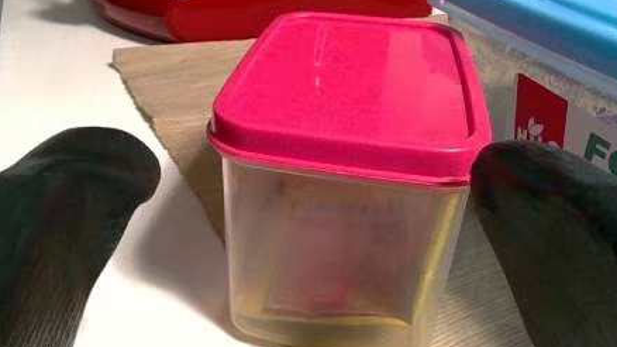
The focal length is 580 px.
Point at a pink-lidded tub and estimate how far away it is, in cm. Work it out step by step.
Location: (348, 179)
Opposite edges: (218, 151), (463, 208)
Apparent size = √((463 − 218)² + (208 − 151)²) = 252 px
Physical size ≈ 5.5 cm
Depth = focal length × physical size ÷ apparent size = 580 × 5.5 ÷ 252 = 12.7 cm
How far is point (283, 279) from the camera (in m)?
0.15
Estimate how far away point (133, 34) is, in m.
0.39
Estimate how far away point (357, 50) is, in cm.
17.5
